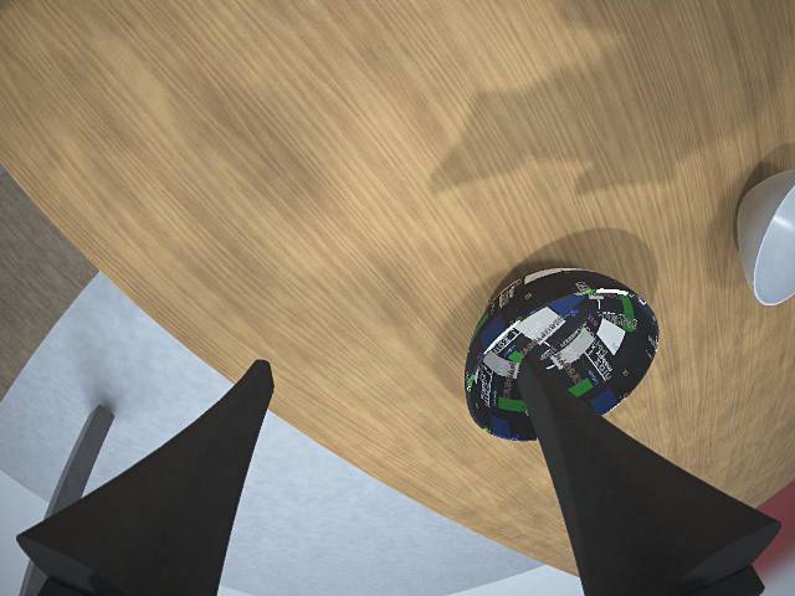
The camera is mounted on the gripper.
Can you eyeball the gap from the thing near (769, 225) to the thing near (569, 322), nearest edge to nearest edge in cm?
8.6
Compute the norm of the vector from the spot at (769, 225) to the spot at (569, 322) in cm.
15.2
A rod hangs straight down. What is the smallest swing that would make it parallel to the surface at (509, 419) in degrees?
13
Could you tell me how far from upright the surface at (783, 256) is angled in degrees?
34
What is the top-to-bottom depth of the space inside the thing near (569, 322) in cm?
5.2
